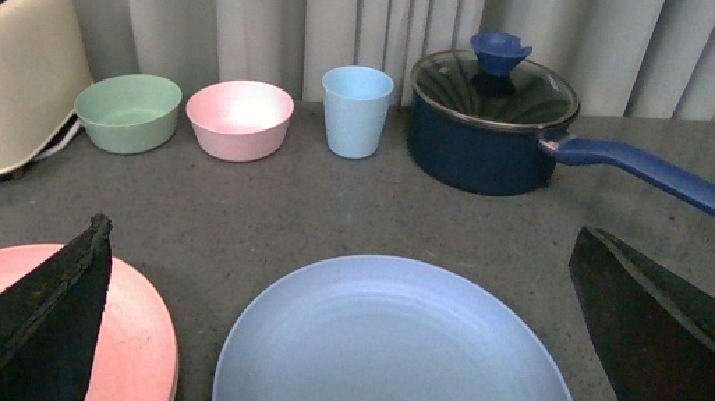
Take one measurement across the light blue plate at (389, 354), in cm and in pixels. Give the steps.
Real size ≈ 21.6 cm
Edge pixels: (222, 350), (547, 350)
Size in pixels = 547 − 222 = 325 px
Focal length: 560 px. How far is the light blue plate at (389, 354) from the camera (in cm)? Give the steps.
Depth = focal length × real size / size in pixels = 560 × 21.6 / 325 = 37.2 cm
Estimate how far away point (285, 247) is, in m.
0.49
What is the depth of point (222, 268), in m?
0.46
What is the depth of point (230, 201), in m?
0.54
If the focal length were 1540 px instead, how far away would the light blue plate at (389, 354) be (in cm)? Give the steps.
Depth = focal length × real size / size in pixels = 1540 × 21.6 / 325 = 102.4 cm
